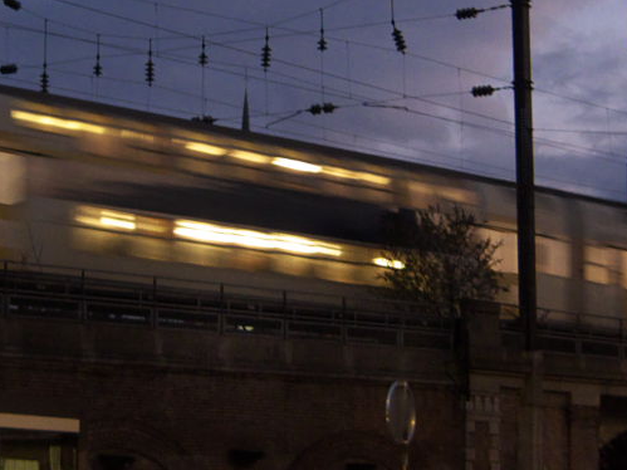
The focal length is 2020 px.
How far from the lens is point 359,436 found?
1360 inches

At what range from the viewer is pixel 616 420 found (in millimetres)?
39751

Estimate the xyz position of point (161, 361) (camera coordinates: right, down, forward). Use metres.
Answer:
(-2.34, 1.94, 31.15)

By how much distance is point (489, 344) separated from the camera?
36405 millimetres

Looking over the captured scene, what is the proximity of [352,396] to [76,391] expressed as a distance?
607 cm

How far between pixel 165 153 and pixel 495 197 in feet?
36.1

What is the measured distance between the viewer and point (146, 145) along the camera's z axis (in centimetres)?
3417

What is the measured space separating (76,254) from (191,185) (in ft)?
9.49

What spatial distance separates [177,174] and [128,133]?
1.32m

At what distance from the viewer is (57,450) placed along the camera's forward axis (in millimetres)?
24060

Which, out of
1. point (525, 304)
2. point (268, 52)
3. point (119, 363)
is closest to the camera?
point (119, 363)

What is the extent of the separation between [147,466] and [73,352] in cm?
222

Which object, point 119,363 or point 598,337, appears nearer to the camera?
point 119,363

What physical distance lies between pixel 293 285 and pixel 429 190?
495cm

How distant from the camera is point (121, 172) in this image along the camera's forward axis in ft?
111

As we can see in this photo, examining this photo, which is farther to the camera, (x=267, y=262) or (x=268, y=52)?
(x=268, y=52)

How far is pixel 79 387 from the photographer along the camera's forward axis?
3023 centimetres

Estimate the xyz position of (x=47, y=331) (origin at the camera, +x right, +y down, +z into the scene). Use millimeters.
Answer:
(-3912, 1409, 29672)

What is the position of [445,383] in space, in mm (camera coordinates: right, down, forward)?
(2340, 2638, 36073)

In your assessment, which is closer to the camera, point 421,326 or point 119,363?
point 119,363

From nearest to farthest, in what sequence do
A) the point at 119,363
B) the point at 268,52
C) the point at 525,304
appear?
the point at 119,363, the point at 525,304, the point at 268,52

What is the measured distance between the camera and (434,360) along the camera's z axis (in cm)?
3605

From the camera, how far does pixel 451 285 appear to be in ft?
128
